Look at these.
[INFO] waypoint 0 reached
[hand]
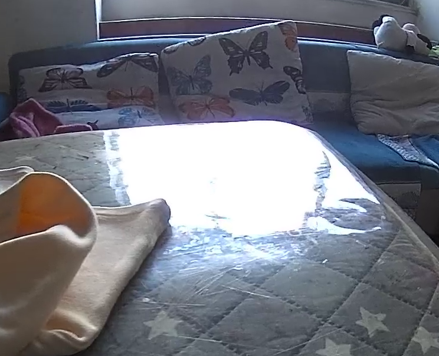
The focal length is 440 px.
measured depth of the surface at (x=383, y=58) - 199 centimeters
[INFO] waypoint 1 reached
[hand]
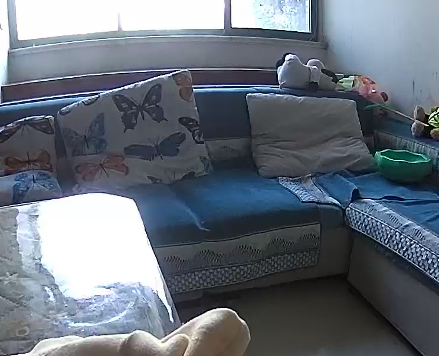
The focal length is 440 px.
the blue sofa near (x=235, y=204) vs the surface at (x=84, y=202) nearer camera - The surface at (x=84, y=202)
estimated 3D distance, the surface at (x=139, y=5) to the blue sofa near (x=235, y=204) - 172 centimeters
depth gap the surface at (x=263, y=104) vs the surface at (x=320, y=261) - 49 centimeters
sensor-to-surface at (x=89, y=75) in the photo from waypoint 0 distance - 176 centimeters
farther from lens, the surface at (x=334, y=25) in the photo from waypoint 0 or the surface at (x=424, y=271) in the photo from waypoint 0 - The surface at (x=334, y=25) in the photo from waypoint 0
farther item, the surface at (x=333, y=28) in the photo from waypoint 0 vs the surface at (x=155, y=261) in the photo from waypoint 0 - The surface at (x=333, y=28) in the photo from waypoint 0
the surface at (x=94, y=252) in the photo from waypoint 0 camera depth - 31 centimeters
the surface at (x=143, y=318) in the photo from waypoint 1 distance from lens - 33 centimeters
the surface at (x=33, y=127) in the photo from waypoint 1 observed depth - 175 centimeters
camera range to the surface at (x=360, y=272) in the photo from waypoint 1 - 154 centimeters
